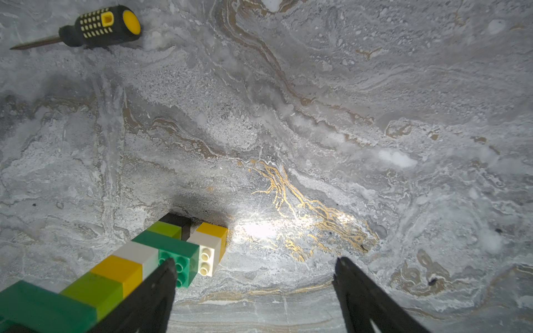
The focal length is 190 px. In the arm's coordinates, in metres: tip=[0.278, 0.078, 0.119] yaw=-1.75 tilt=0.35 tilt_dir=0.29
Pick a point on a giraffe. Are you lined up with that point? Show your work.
Giraffe: pixel (130, 265)
Going straight down, the gripper lands at: (276, 195)
Gap right in the picture ~ -0.116 m
Gap up in the picture ~ -0.039 m
Picture right, in the arm's axes = (cos(yaw), sin(yaw)) = (cos(-1.75), sin(-1.75)) = (-0.178, -0.984)
Picture up, in the arm's axes = (-sin(yaw), cos(yaw)) = (0.984, -0.178)
Move = gap right * picture right + gap up * picture up = -0.116 * (-0.178, -0.984) + (-0.039) * (0.984, -0.178) = (-0.018, 0.121) m
Target = tip + move = (0.278, 0.078) + (-0.018, 0.121) = (0.260, 0.199) m
Distance to move = sqrt((-0.018)**2 + 0.121**2) = 0.122 m
Lined up (within 0.02 m)? 0.122 >= 0.02, so no
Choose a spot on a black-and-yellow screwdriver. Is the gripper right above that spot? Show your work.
Black-and-yellow screwdriver: pixel (100, 25)
Going straight down, the gripper lands at: (276, 195)
Gap right in the picture ~ -0.171 m
Gap up in the picture ~ 0.158 m
Picture right, in the arm's axes = (cos(yaw), sin(yaw)) = (cos(-1.75), sin(-1.75)) = (-0.178, -0.984)
Picture up, in the arm's axes = (-sin(yaw), cos(yaw)) = (0.984, -0.178)
Move = gap right * picture right + gap up * picture up = -0.171 * (-0.178, -0.984) + 0.158 * (0.984, -0.178) = (0.186, 0.140) m
Target = tip + move = (0.278, 0.078) + (0.186, 0.140) = (0.464, 0.218) m
Distance to move = sqrt(0.186**2 + 0.140**2) = 0.233 m
Lined up (within 0.02 m)? 0.233 >= 0.02, so no
